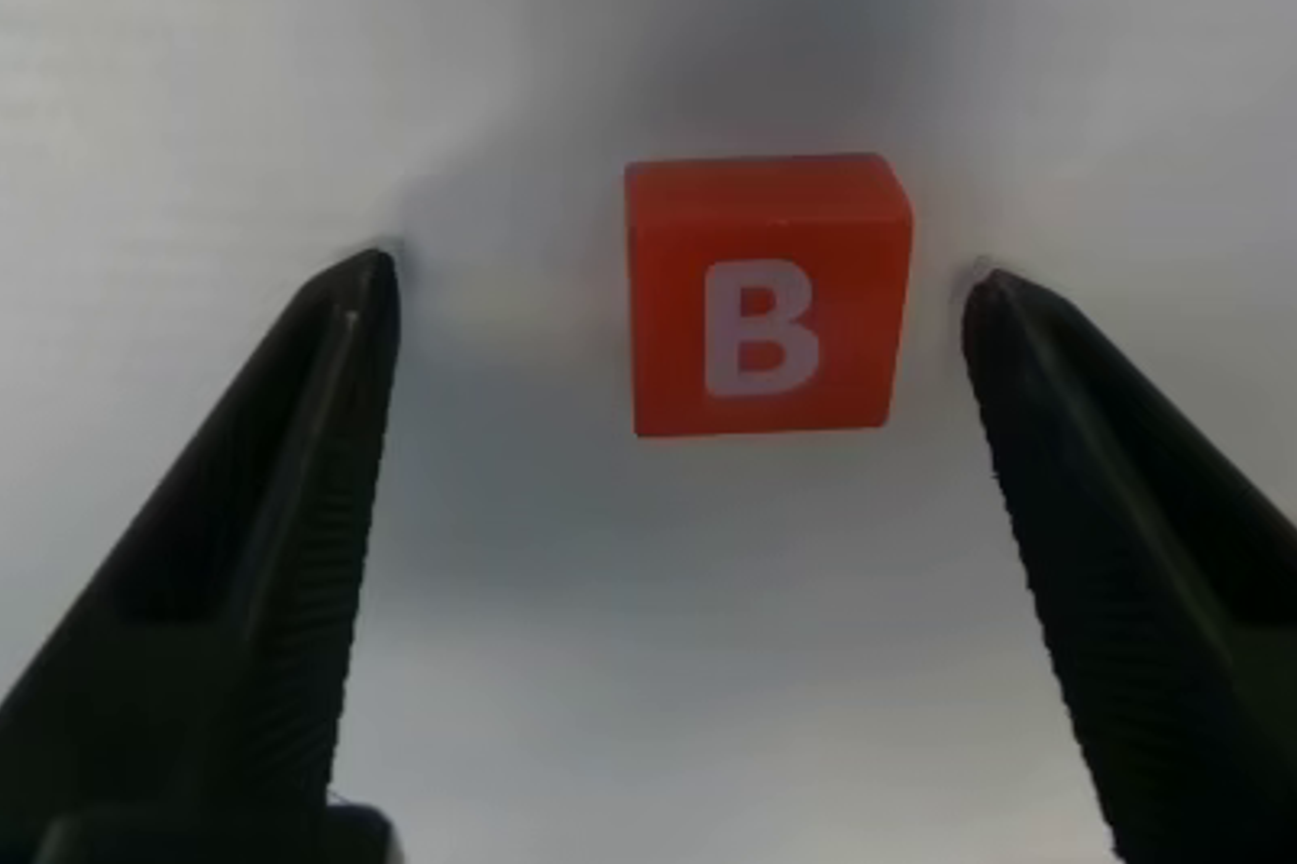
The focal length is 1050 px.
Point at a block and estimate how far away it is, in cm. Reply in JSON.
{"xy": [764, 241], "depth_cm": 10.8}
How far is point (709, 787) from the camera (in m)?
0.189
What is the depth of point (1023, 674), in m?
0.173
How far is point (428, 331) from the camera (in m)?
0.134
